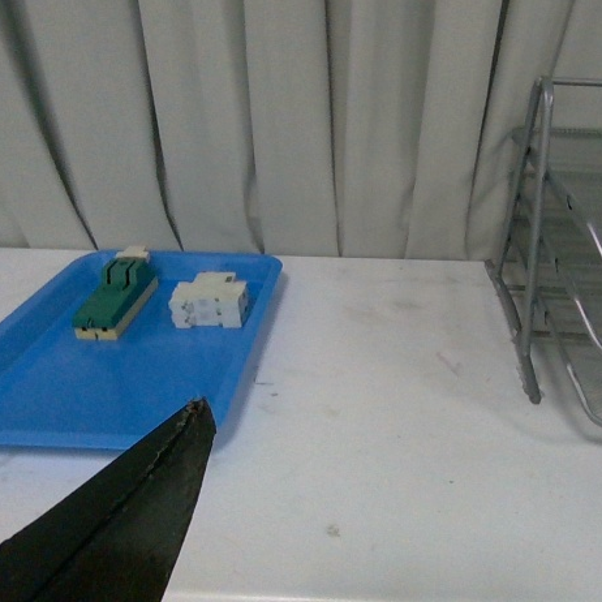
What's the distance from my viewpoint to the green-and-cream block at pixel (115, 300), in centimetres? The depth is 58.5 cm.
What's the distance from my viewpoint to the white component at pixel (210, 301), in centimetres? The depth is 57.5 cm.
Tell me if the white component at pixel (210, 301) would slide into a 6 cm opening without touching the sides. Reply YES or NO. NO.
